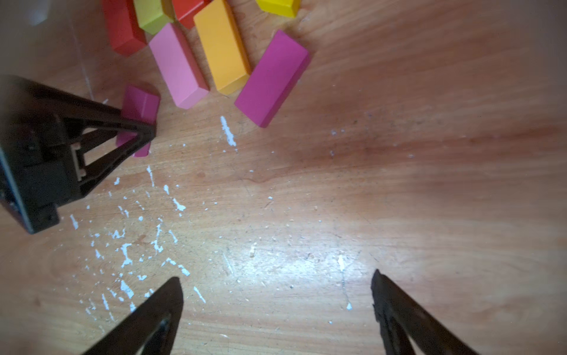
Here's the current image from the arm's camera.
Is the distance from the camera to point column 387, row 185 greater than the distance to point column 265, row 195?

No

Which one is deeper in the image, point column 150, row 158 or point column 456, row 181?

Point column 150, row 158 is the more distant one.

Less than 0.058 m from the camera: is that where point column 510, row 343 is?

No

